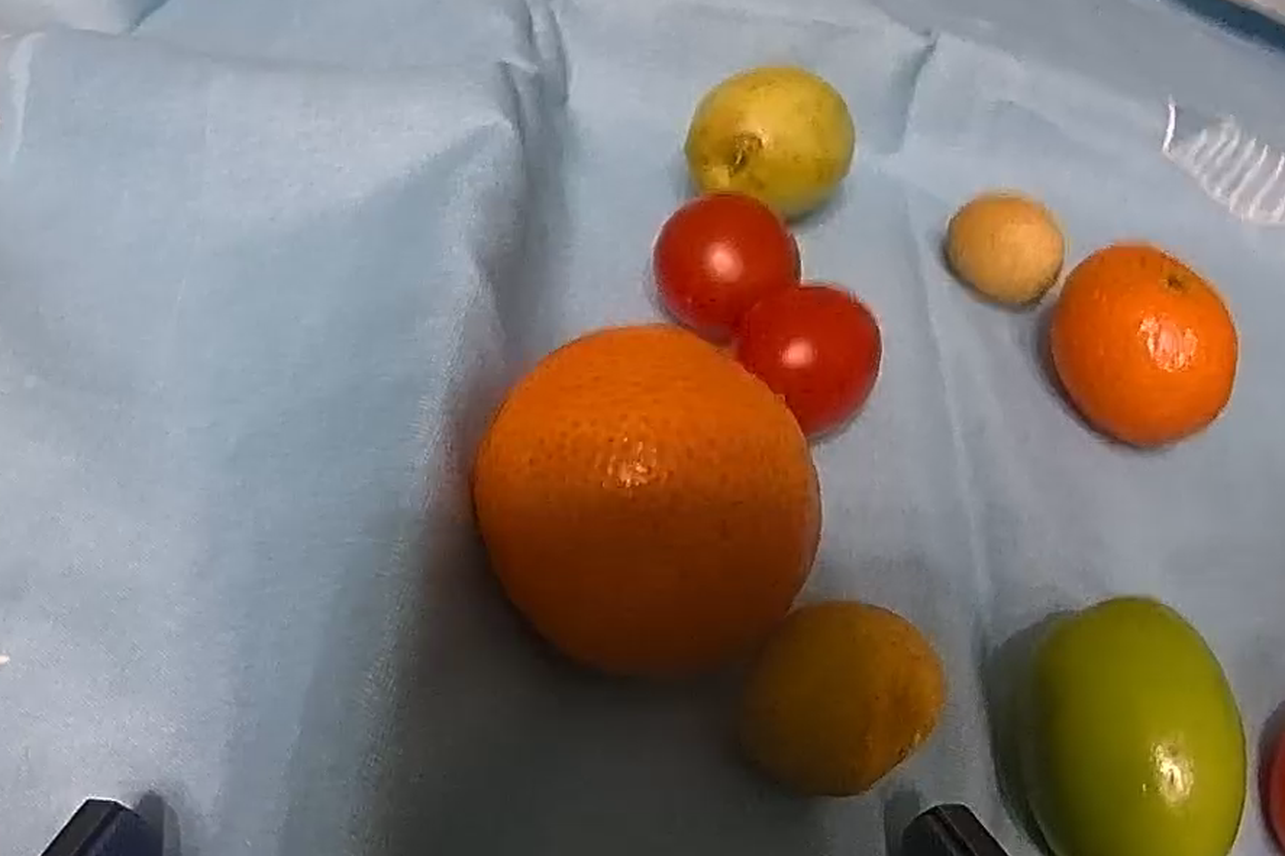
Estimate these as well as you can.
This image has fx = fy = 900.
In top-left-origin pixel coordinates, would checking whether the y of the green oval fruit seen at (1132, 759) exceeds the y of the big orange seen at (642, 498) return true?
Yes
If an outpainting tool extended the scene outward past the big orange seen at (642, 498), away from the small yellow-orange fruit seen at (840, 697), which border would grow, right or left?
Left
Suppose this picture is shown in a mirrored, selfie-style preview. Does the small yellow-orange fruit seen at (840, 697) appear on the right or left side of the green oval fruit seen at (1132, 759)?
Right
To help a person at the camera spot the green oval fruit seen at (1132, 759), should I tell them it's right or left of the yellow-green fruit seen at (767, 139)?
Right
Would an on-camera flash light the small yellow-orange fruit seen at (840, 697) less strongly than the yellow-green fruit seen at (767, 139)?
No
To spot the tan ball near the end of an edge-to-edge sweep of the photo, should the sweep begin at the right or left edge?
Left
